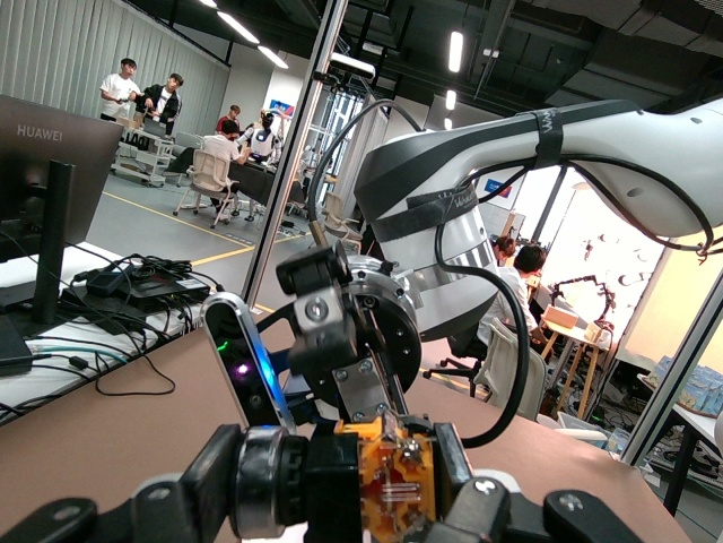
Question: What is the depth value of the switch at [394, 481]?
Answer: 5.3 in.

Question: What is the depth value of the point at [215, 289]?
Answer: 53.4 in.

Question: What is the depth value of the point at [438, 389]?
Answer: 51.1 in.

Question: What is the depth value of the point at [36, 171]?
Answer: 33.7 in.

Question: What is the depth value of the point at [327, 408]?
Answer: 10.8 in.

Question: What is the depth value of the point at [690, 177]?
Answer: 15.6 in.

